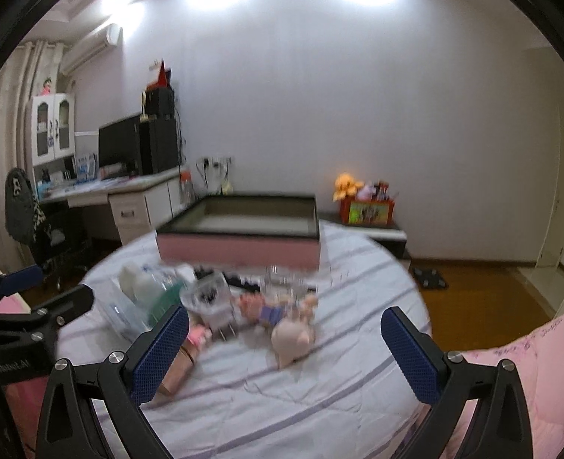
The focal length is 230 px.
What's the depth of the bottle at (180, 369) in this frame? Looks like 6.1 inches.
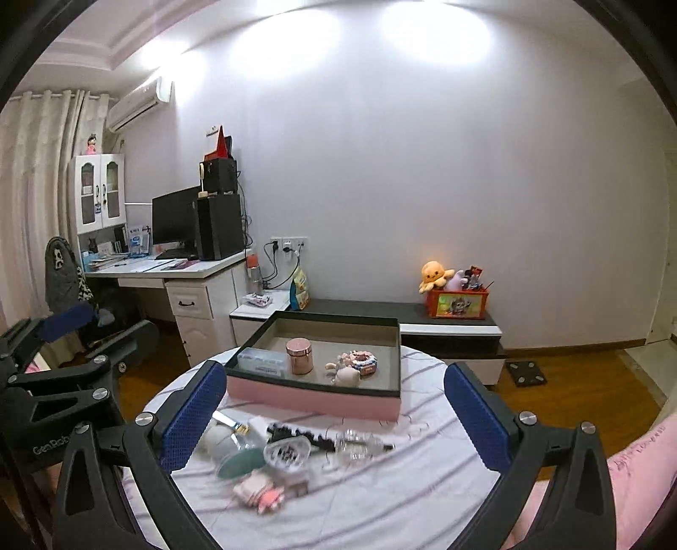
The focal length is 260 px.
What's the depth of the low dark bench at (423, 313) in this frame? Looks like 53.4 inches.
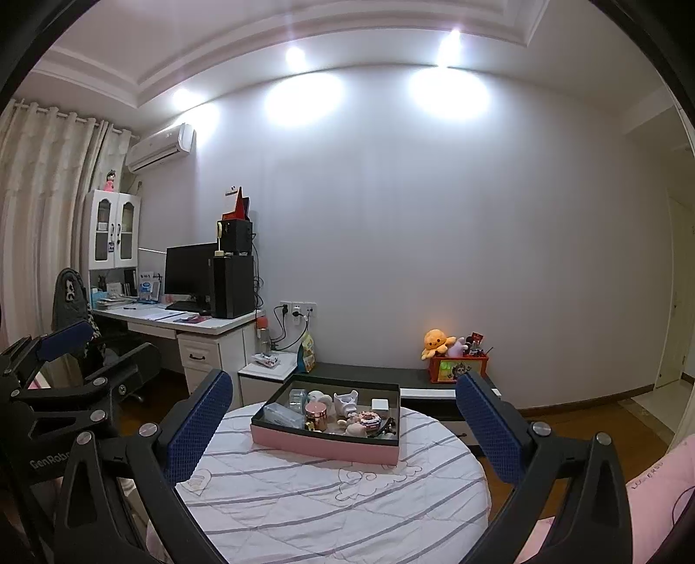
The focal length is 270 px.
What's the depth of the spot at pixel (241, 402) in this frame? Looks like 55.4 inches.
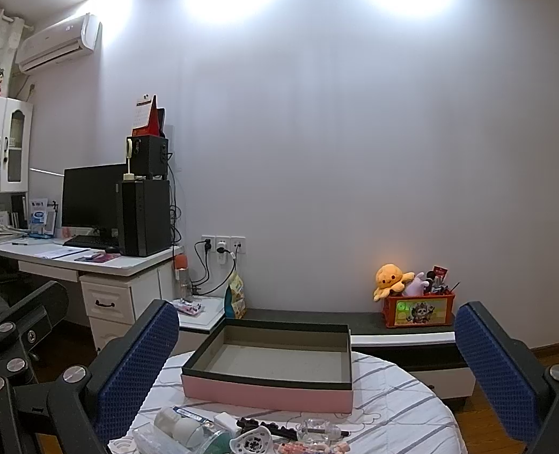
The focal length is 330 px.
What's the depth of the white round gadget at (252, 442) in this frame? Looks like 14.1 inches.
